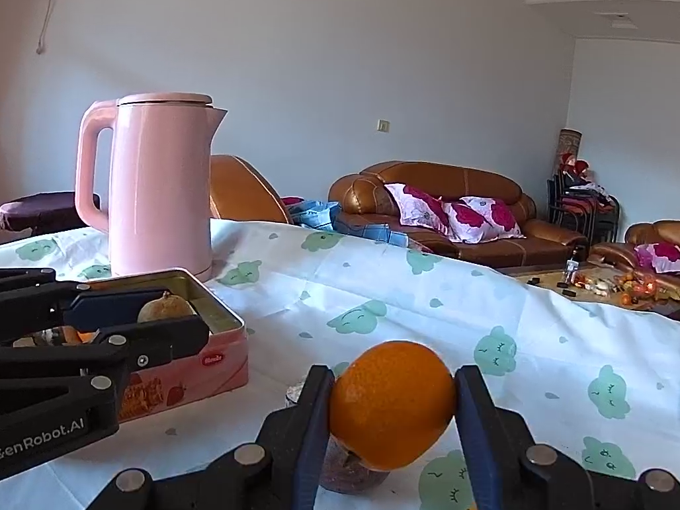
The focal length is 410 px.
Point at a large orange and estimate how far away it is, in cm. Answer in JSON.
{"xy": [391, 402], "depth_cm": 10.4}
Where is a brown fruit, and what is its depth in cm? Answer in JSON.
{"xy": [167, 309], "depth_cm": 15.8}
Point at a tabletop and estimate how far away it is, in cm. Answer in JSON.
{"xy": [519, 319], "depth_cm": 40.2}
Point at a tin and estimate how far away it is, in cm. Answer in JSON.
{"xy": [202, 366], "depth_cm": 25.3}
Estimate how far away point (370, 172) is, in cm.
287.5
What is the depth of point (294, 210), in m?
1.610
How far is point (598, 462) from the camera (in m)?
0.239
